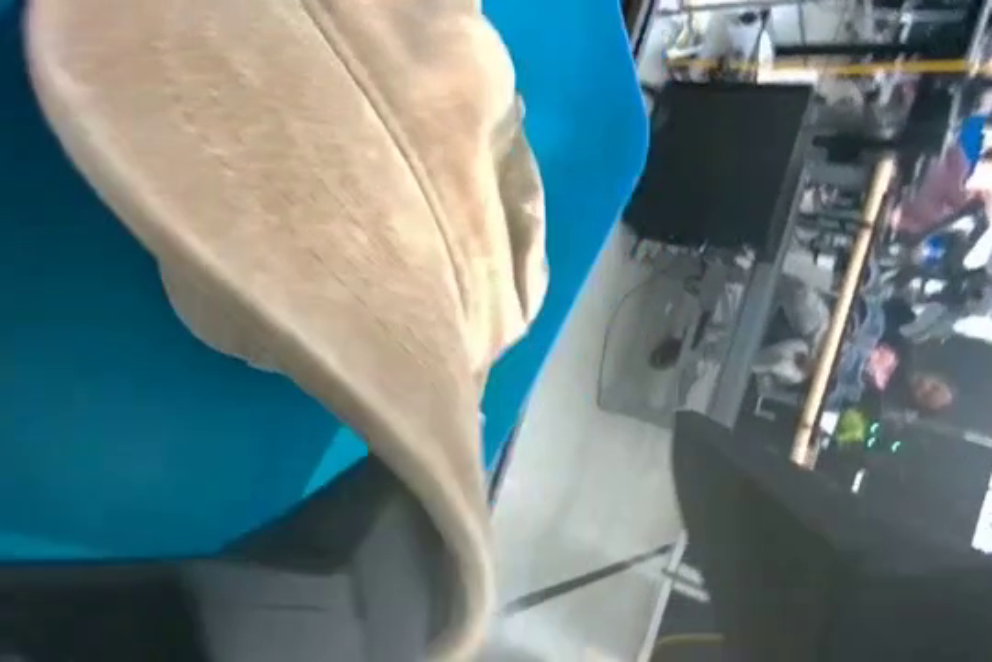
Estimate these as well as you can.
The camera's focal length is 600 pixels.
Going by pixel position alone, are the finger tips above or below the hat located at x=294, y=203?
Below
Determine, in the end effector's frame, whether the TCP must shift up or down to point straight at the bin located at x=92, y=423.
Down
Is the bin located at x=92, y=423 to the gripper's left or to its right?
Left
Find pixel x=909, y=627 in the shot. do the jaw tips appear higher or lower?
Higher
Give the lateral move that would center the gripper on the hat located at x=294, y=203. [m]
0.04 m left
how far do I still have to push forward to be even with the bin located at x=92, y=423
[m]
About 0.06 m
